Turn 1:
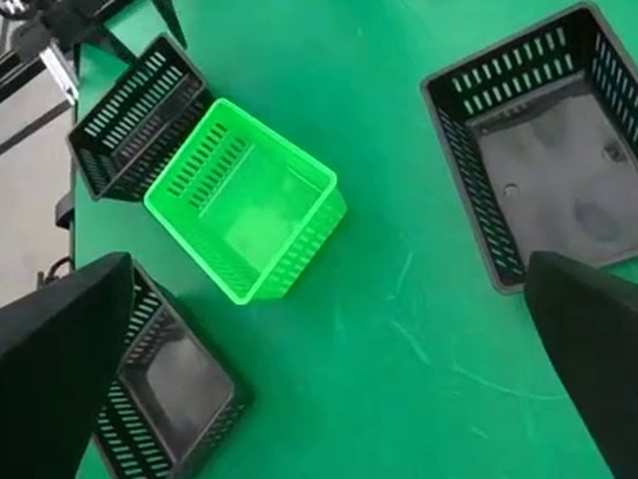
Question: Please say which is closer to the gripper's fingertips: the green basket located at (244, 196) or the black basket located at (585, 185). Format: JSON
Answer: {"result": "black basket"}

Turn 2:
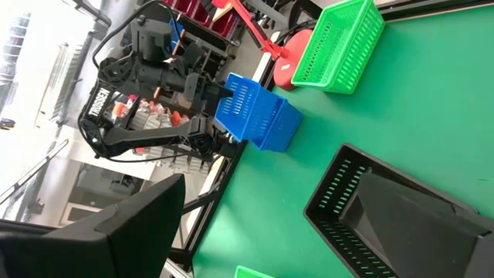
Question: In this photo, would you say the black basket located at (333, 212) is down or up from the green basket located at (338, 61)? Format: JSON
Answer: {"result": "down"}

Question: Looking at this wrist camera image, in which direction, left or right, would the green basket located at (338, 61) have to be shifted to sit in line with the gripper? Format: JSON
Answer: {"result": "left"}

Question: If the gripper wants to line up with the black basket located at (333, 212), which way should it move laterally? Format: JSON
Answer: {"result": "right"}

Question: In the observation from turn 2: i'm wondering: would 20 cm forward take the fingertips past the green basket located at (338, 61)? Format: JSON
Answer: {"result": false}

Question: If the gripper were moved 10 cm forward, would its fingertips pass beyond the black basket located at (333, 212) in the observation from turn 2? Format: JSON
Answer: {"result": false}

